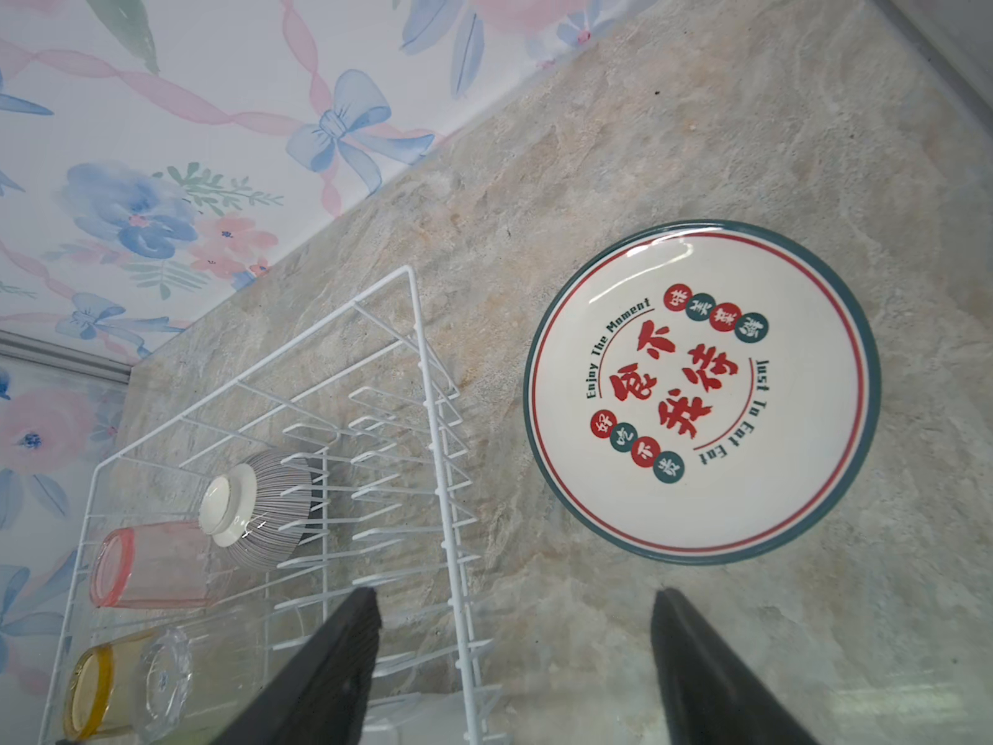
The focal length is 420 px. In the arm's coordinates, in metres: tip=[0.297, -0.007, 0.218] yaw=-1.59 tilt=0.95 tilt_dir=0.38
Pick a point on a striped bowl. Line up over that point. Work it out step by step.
Striped bowl: pixel (259, 510)
Spot straight below the gripper: (666, 569)
Offset right in the picture ≈ -0.333 m
Offset up in the picture ≈ 0.043 m
Picture right, in the arm's axes = (cos(yaw), sin(yaw)) = (cos(-1.59), sin(-1.59)) = (-0.019, -1.000)
Picture up, in the arm's axes = (-sin(yaw), cos(yaw)) = (1.000, -0.019)
Move = offset right * picture right + offset up * picture up = -0.333 * (-0.019, -1.000) + 0.043 * (1.000, -0.019) = (0.049, 0.332) m
Target = tip + move = (0.297, -0.007) + (0.049, 0.332) = (0.346, 0.325) m
Distance to move = sqrt(0.049^2 + 0.332^2) = 0.336 m
Lined up already (within 0.02 m)? 0.336 >= 0.02, so no
